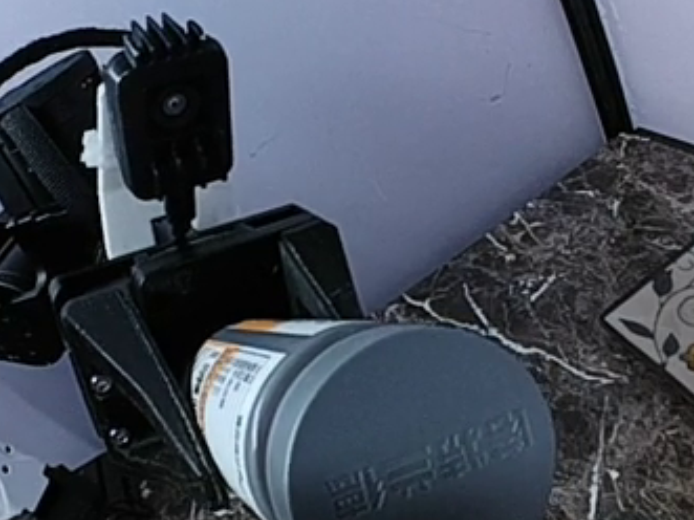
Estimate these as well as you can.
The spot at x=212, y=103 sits 8.3 inches from the camera.
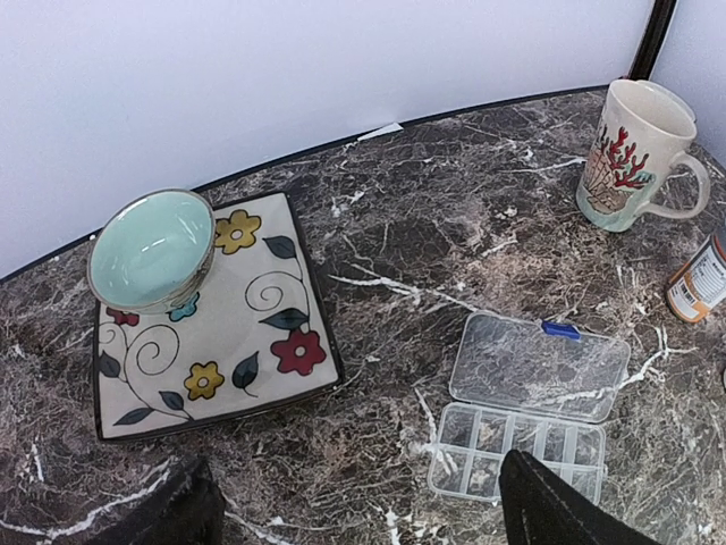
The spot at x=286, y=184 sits 16.1 inches from the camera.
